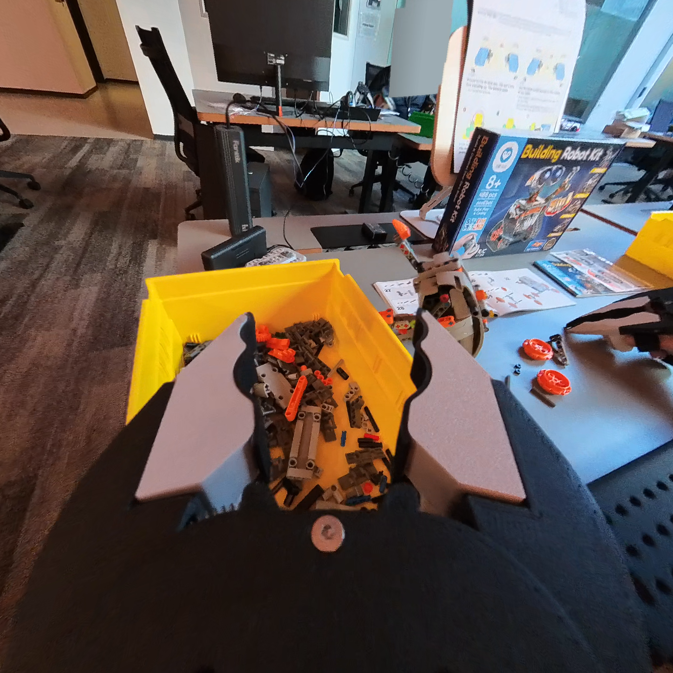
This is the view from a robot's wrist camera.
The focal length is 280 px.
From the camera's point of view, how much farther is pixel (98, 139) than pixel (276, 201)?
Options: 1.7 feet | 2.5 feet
2.5 feet
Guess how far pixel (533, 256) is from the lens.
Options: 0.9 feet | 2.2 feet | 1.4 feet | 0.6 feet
2.2 feet
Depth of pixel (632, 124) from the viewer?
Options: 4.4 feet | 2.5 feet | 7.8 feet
7.8 feet
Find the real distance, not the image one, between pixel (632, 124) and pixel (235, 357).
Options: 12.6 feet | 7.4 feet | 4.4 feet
12.6 feet
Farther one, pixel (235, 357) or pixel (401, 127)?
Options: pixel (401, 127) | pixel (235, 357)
pixel (401, 127)
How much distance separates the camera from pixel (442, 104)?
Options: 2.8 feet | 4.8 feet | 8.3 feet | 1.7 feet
1.7 feet
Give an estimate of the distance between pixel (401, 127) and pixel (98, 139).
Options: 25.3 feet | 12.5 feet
12.5 feet
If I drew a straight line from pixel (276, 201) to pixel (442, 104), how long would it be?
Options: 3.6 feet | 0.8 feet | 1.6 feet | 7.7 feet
7.7 feet
